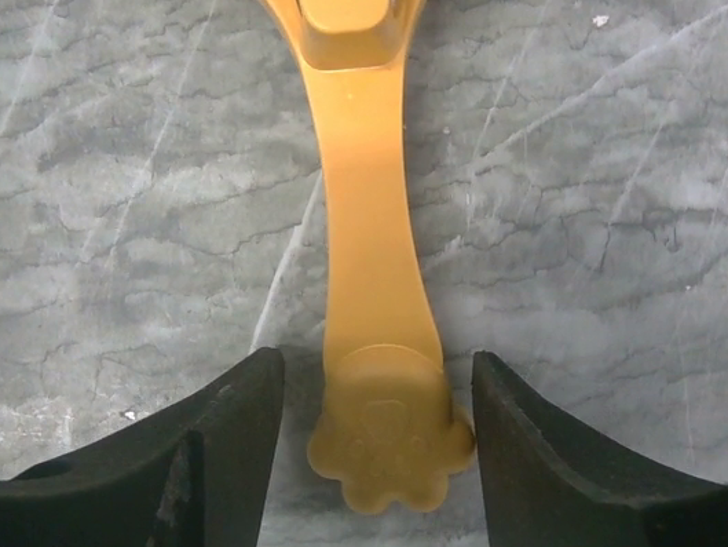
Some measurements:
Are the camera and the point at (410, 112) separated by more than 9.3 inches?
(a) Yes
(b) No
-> b
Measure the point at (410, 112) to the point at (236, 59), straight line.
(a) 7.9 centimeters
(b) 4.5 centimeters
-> b
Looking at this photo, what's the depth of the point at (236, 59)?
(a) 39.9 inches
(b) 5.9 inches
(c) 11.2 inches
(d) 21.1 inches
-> b
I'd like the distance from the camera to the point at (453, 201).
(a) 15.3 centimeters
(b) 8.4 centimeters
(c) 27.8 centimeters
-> a
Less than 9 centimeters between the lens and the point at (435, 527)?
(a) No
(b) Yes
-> a
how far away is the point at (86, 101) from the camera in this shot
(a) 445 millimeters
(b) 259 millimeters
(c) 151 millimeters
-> c
